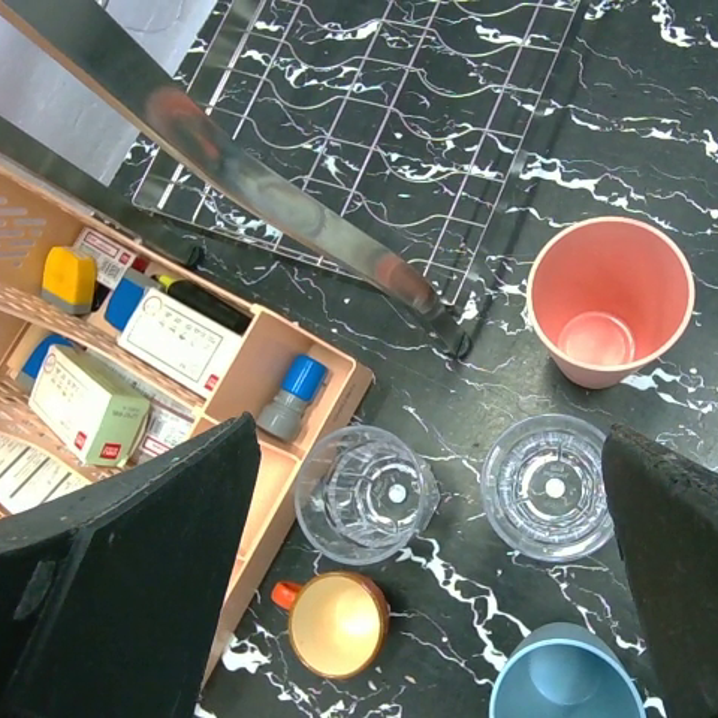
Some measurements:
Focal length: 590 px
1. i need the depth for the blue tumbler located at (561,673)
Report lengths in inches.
It's about 15.3 in away.
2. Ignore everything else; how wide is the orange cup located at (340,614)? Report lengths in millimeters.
I'd put it at 68 mm.
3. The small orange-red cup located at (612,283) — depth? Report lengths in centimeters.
I'd estimate 38.9 cm.
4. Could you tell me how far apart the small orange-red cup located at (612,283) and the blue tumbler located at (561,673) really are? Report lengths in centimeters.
Best guess: 26.2 cm.
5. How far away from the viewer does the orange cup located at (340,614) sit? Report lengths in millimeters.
Close to 383 mm.
